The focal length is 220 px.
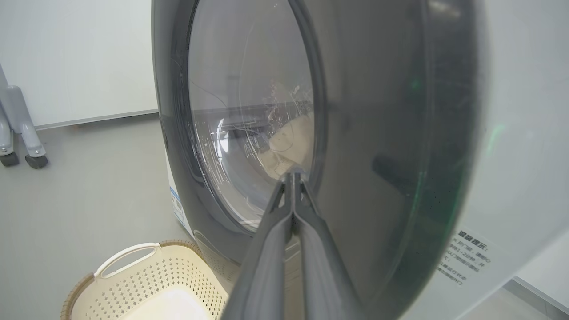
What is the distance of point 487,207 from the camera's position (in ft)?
0.446

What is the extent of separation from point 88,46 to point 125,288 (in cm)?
82.3

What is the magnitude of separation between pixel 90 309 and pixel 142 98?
84.3cm

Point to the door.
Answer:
(378, 133)

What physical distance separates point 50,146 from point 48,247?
1.623 ft

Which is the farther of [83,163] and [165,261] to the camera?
[83,163]

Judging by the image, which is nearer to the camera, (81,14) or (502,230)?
(502,230)

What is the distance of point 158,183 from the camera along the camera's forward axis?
721mm

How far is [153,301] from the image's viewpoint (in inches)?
16.65

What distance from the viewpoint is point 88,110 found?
79.1 centimetres

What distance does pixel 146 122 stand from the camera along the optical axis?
1.041 metres

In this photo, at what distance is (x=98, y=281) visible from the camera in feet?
1.077

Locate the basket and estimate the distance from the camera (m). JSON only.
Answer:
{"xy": [156, 273], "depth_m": 0.407}

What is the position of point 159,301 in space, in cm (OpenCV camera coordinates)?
(-25.5, 25.3, 43.0)

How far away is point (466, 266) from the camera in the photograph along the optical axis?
5.96 inches

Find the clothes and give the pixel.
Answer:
[288,142]

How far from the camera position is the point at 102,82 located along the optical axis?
77.9 cm

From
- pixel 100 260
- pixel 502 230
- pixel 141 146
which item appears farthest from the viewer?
pixel 141 146

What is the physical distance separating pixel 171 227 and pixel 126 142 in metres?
0.522

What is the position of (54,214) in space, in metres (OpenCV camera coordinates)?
(-0.608, 0.099, 0.542)
